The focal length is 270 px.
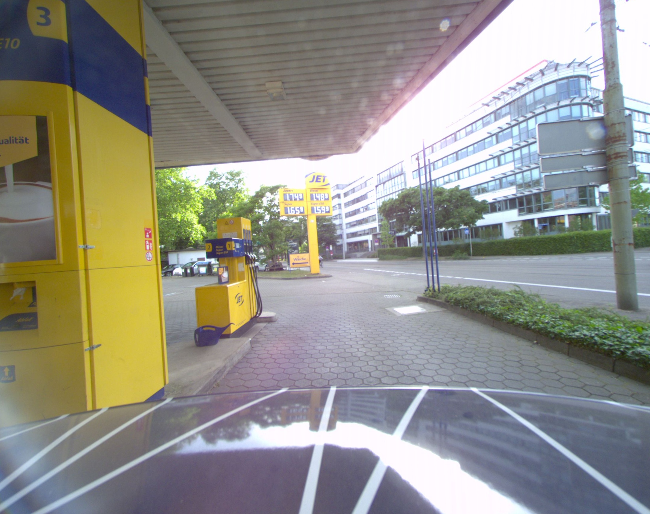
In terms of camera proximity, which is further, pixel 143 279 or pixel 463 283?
pixel 463 283

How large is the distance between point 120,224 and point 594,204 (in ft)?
140

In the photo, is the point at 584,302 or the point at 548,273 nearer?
the point at 584,302

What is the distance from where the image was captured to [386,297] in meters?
10.5

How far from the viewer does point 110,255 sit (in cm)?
233

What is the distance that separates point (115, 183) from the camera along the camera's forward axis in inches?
94.7

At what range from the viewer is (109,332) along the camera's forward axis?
2.26 metres

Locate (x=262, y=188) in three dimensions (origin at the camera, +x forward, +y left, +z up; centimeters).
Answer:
(2612, 588, 649)

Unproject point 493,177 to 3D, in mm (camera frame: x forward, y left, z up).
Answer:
(36923, -23571, 11034)

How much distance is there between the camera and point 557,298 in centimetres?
847

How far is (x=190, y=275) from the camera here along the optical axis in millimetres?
27690

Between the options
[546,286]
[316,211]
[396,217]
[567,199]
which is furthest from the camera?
[396,217]

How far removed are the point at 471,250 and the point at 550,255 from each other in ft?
28.0

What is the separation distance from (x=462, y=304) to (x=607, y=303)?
15.7ft

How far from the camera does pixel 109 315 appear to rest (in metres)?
2.27

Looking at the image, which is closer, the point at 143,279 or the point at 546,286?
the point at 143,279

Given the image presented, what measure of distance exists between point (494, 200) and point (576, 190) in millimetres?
36641

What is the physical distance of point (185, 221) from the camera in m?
38.7

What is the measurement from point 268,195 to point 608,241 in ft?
102

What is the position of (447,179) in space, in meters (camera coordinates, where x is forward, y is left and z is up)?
(44.73, -20.71, 13.01)

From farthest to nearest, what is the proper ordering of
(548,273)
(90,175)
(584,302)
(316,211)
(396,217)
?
(396,217) > (316,211) > (548,273) > (584,302) > (90,175)

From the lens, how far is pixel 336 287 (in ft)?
47.6

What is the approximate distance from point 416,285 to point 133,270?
12.6 m
